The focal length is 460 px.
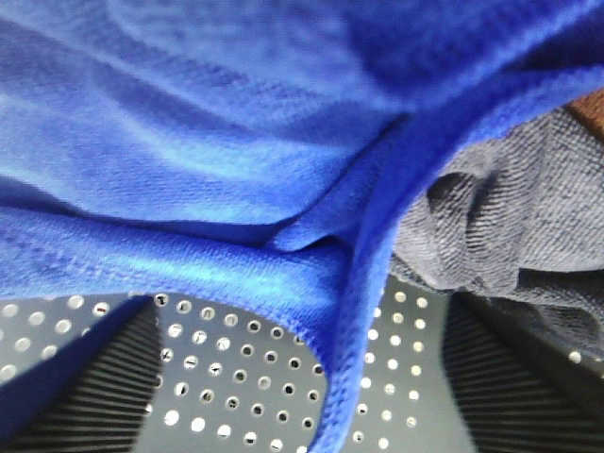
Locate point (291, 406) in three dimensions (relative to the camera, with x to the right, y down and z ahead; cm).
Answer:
(-0.4, 8.0, 18.7)

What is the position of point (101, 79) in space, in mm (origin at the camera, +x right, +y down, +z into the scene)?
(-43, -27, 101)

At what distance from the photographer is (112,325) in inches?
3.87

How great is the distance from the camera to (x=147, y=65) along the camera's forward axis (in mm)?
81

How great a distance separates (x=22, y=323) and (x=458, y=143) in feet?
0.577

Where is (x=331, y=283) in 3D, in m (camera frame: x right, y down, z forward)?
(0.010, 0.025, 0.151)

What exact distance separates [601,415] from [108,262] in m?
0.127

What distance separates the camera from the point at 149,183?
5.16 inches

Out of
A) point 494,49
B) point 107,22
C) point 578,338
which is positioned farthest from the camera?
point 578,338

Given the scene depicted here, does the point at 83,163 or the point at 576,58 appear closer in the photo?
the point at 576,58

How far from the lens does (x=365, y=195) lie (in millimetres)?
122

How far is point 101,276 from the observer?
0.145m

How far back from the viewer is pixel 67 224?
0.140 m

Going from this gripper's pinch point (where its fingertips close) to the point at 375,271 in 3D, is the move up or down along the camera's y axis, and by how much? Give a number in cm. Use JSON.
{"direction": "up", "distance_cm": 2.0}

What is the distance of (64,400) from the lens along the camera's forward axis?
0.243 ft

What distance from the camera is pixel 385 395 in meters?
0.195

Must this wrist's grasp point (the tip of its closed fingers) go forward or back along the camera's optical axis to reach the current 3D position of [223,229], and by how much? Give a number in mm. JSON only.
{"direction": "forward", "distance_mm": 25}

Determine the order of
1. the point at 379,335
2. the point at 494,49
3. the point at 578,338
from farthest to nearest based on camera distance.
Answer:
1. the point at 379,335
2. the point at 578,338
3. the point at 494,49

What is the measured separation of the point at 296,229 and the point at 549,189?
2.90 inches

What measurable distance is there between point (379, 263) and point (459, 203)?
7.1 cm

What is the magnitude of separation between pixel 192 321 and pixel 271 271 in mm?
67

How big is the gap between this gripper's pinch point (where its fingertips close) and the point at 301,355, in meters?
0.083

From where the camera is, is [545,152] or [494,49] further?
[545,152]

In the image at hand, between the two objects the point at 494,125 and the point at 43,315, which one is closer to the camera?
the point at 494,125

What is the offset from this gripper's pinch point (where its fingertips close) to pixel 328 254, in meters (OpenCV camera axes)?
(0.009, -0.016, 0.029)

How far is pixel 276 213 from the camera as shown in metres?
0.140

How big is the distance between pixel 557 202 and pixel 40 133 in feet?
0.469
